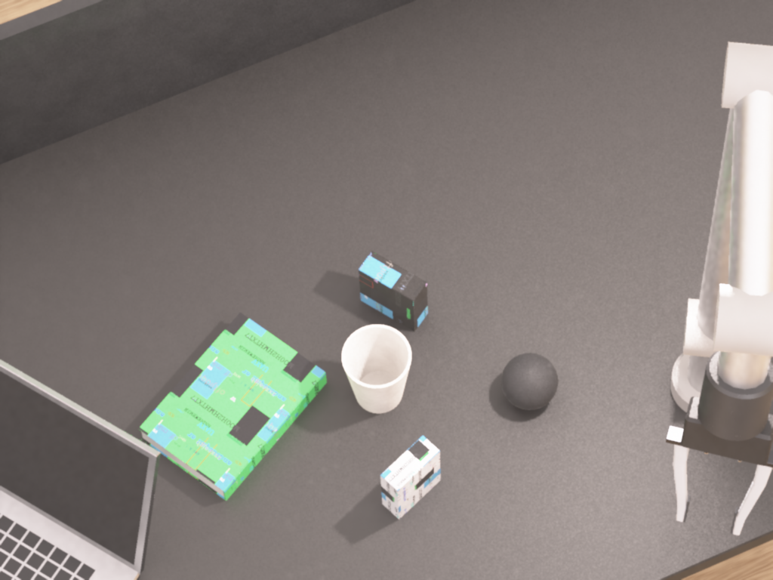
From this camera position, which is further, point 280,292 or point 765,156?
point 280,292

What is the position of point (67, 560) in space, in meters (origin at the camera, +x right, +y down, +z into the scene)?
(-0.366, 0.310, 3.350)

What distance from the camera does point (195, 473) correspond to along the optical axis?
3.394 metres

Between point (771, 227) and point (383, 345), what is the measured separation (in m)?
0.754

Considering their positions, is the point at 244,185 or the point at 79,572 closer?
the point at 79,572

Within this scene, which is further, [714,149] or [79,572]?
[714,149]

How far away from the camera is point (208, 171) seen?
11.750 feet

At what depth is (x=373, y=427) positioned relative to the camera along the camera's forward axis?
3.427m

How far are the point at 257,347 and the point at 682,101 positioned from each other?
0.620m

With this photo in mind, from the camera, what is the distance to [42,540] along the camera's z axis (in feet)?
11.030

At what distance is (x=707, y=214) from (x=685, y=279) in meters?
0.092

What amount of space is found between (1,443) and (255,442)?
0.963ft

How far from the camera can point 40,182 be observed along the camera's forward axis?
3.581m

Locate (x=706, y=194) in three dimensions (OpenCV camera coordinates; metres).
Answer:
(0.389, -0.116, 3.551)

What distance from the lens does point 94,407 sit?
11.311ft

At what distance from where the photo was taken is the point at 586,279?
350.5 centimetres

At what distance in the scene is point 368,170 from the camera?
357.7 cm
